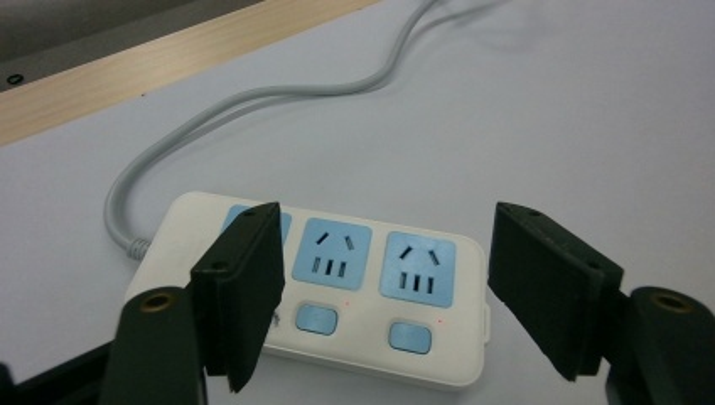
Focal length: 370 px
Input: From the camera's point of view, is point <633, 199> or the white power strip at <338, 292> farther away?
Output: point <633, 199>
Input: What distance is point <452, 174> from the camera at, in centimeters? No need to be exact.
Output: 25 centimetres
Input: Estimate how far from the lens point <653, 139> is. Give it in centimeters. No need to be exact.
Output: 27 centimetres
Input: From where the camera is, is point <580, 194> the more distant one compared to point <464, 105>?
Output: no
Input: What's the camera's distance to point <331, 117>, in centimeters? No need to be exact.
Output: 27 centimetres
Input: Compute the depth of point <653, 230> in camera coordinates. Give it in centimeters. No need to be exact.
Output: 23 centimetres
